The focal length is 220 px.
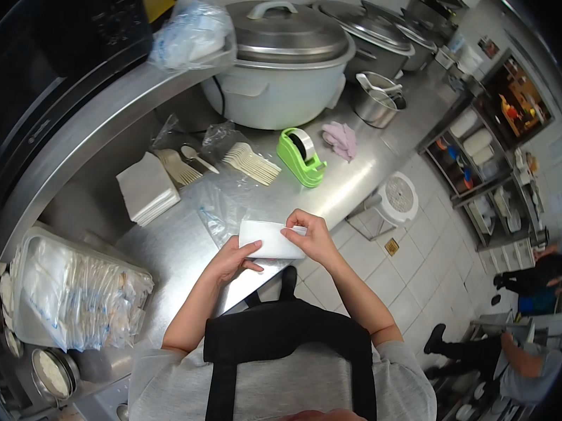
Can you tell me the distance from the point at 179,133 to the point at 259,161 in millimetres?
260

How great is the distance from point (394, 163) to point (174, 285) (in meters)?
1.753

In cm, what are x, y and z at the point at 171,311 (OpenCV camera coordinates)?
(-26.9, 25.0, 44.2)

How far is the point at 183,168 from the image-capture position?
53.5 centimetres

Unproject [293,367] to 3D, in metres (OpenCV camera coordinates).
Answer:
(0.018, 0.178, 0.199)

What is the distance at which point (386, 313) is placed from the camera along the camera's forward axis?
1.135ft

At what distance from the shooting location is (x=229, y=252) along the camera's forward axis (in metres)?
0.376

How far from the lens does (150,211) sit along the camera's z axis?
0.466m

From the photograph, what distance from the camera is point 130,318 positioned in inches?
13.66

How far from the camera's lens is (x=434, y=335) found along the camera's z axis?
121.6 cm

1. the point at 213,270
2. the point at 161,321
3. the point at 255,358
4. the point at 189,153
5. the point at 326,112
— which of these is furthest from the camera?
the point at 326,112

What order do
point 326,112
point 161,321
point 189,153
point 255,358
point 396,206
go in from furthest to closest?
point 396,206, point 326,112, point 189,153, point 161,321, point 255,358

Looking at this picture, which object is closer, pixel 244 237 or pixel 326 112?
pixel 244 237

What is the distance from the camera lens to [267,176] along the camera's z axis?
22.15 inches

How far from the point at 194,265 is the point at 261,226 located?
8.55 inches

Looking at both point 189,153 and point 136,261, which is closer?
point 136,261

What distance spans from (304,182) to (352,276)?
294 millimetres

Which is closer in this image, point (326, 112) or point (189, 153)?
point (189, 153)

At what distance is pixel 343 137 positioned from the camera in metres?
0.598

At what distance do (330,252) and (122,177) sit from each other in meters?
0.551

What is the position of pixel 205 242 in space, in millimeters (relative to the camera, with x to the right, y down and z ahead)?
(-184, 77, 499)

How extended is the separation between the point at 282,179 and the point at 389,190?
0.771 meters

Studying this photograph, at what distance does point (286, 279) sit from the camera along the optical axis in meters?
1.220
